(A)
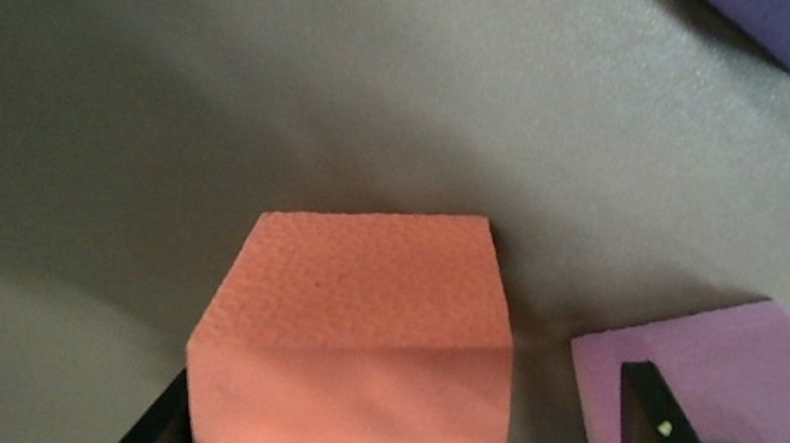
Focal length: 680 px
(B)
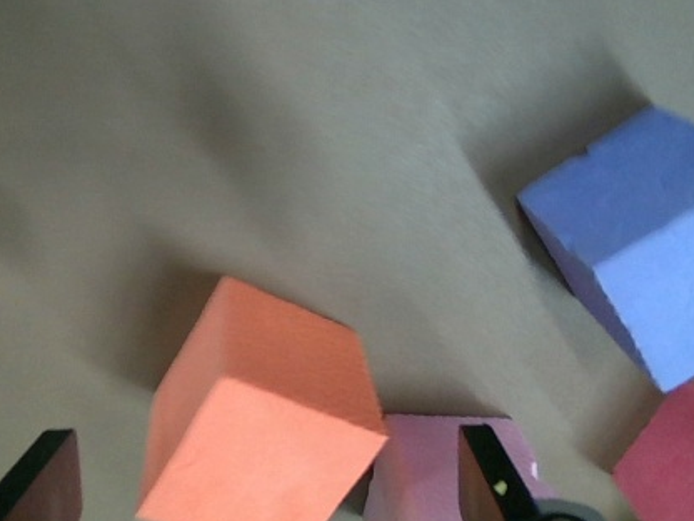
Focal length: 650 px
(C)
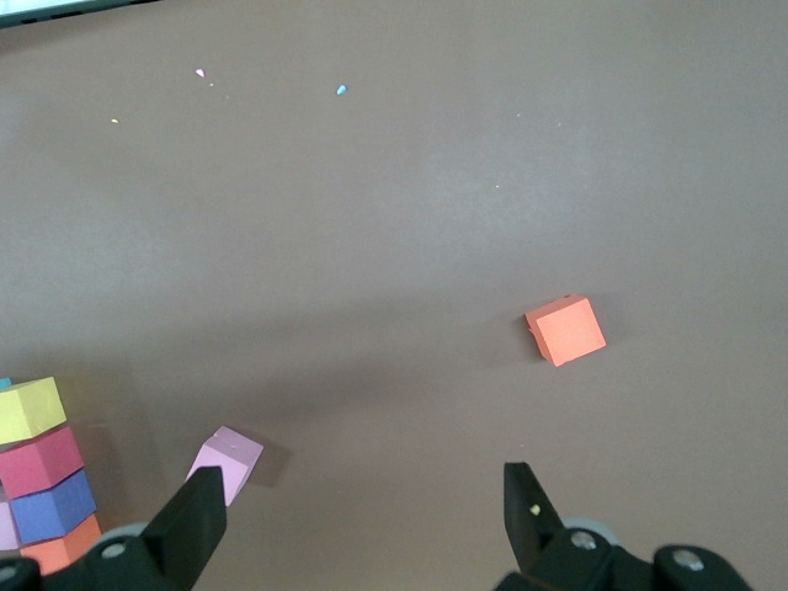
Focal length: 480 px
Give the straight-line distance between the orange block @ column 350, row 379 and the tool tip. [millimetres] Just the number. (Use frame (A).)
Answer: 48
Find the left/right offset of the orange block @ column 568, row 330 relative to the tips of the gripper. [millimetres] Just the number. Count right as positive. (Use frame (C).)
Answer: 205
